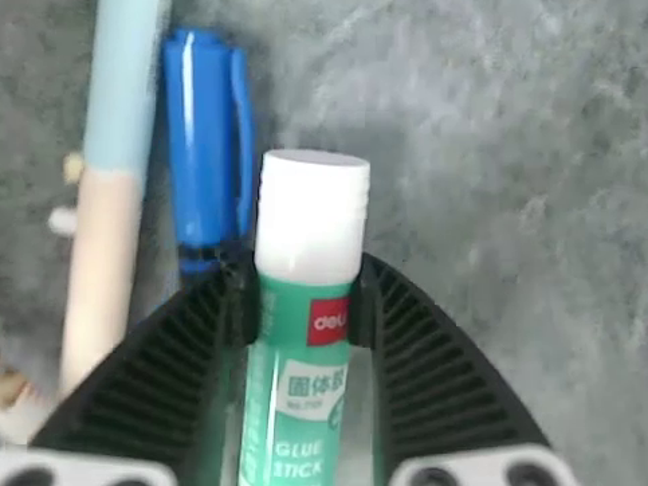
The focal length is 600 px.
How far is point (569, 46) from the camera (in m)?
0.121
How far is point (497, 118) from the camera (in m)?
0.125
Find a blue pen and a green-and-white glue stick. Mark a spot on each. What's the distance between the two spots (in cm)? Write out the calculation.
Blue pen: pixel (212, 134), depth ≈ 11.5 cm
Green-and-white glue stick: pixel (314, 192), depth ≈ 11.3 cm
Offset across the image ≈ 2.2 cm
Depth offset = 11.5 - 11.3 = 0.2 cm
Total distance = sqrt(offset across the image^2 + depth offset^2) = sqrt(2.2^2 + 0.2^2) = 2.2 cm
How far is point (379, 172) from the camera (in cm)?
12.7
